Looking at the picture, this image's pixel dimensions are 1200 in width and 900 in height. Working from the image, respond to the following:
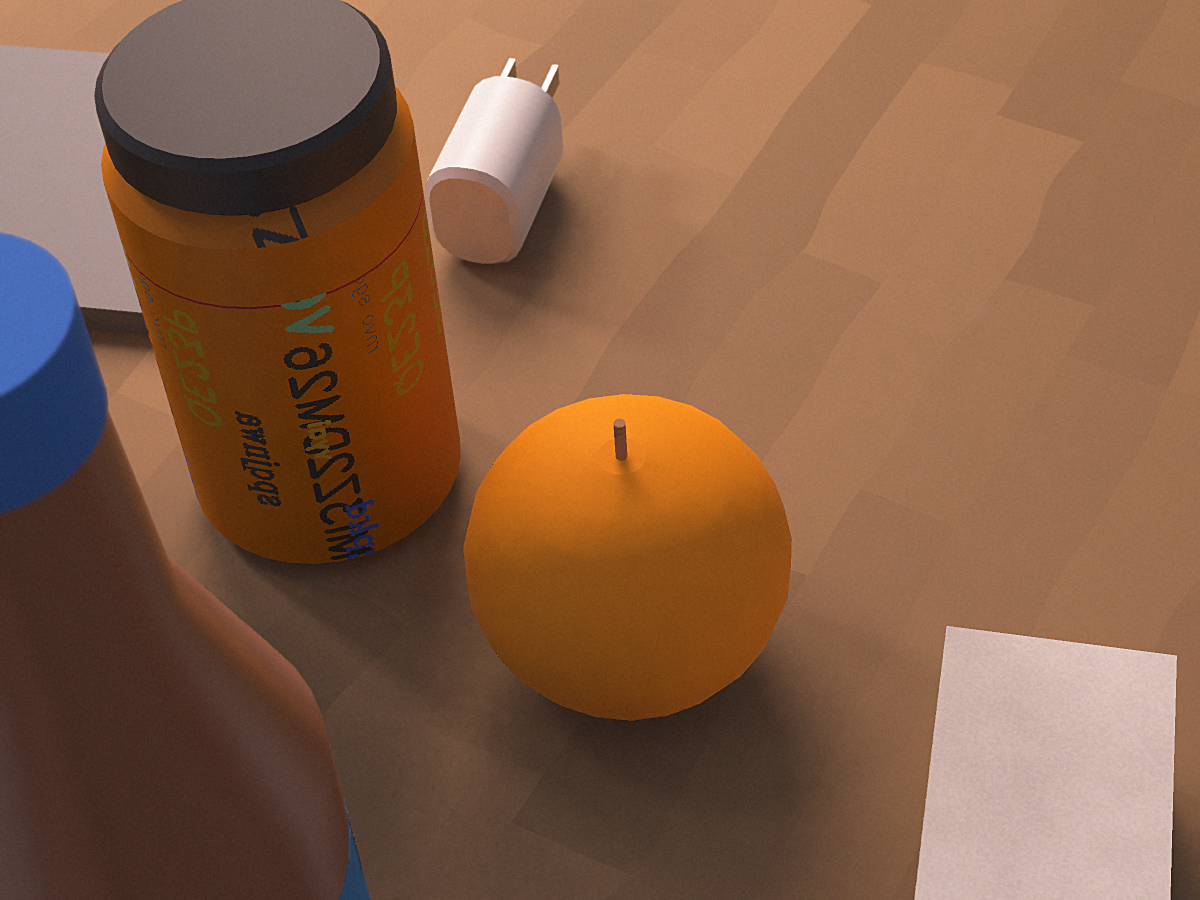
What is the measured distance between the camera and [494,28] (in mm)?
645

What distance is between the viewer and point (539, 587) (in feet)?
1.418

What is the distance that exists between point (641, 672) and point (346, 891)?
0.415 ft

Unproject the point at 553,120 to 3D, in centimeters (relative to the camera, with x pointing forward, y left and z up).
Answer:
(57.5, 1.3, 9.0)

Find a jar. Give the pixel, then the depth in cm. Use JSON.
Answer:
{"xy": [283, 270], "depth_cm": 43.0}

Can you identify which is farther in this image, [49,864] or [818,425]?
[818,425]

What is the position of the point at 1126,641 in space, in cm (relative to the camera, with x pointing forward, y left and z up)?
(48.1, -12.0, -4.4)

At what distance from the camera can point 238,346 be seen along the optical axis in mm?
446

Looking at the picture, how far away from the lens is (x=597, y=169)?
0.599 m

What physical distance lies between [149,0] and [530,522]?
12.02 inches

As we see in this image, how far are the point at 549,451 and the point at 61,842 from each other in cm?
18.5

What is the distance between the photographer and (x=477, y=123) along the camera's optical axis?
563 millimetres

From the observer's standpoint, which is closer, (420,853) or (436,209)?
(420,853)

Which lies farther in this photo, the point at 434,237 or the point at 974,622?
the point at 434,237

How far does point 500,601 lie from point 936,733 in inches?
3.69

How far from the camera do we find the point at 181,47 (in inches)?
17.21

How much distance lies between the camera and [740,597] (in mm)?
436

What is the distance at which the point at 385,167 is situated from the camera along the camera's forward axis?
0.436 m
